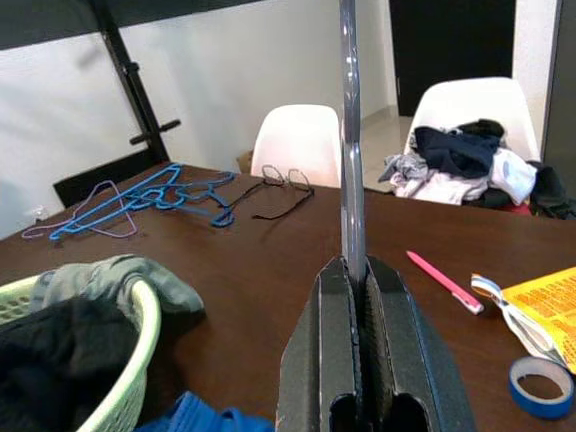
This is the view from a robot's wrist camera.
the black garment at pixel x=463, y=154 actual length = 19.0 centimetres.
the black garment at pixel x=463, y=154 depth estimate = 90.2 centimetres.
